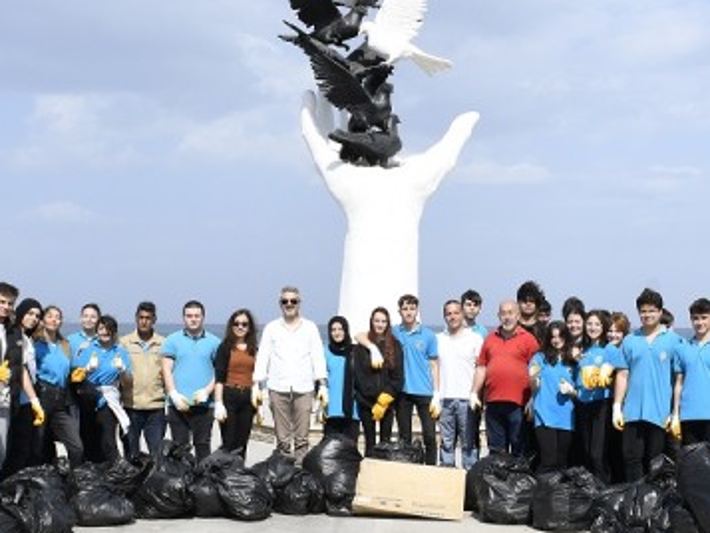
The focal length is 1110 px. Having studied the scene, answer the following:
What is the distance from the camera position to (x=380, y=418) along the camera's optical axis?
8.72 metres

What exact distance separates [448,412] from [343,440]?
1019mm

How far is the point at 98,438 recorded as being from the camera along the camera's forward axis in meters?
8.76

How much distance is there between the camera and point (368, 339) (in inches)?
336

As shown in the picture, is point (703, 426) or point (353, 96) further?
point (353, 96)

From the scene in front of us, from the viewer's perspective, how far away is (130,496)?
24.7 feet

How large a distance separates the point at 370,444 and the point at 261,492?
4.94 ft

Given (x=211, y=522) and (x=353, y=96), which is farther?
(x=353, y=96)

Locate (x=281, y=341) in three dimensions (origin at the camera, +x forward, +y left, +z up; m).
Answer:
(8.44, 0.55, -0.56)

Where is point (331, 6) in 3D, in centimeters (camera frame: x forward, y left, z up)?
(1326, 27, 307)

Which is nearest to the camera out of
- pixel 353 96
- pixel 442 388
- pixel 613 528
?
pixel 613 528

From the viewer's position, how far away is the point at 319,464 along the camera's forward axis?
25.8 feet

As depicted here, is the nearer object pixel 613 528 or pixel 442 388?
pixel 613 528

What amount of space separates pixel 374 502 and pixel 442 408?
1.31 m

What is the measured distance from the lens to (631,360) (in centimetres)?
734

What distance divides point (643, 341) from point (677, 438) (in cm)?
70

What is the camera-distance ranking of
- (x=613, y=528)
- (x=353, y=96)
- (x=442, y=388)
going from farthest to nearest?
1. (x=353, y=96)
2. (x=442, y=388)
3. (x=613, y=528)

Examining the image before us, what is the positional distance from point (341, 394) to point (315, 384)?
262 millimetres

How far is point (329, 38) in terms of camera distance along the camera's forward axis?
1338 cm

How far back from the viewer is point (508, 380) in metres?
8.03

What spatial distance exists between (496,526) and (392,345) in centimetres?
181

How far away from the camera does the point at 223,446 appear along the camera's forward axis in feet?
28.0

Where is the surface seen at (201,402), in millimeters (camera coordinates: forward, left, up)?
(8467, 1145, -1027)
